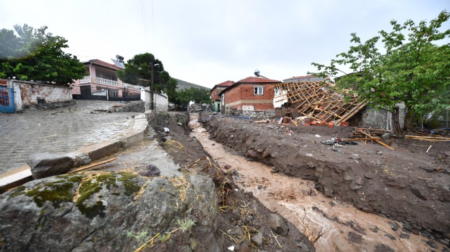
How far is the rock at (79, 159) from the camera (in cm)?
245.7
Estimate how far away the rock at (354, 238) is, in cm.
362.5
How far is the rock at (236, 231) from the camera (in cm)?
217.8
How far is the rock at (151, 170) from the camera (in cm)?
254.7
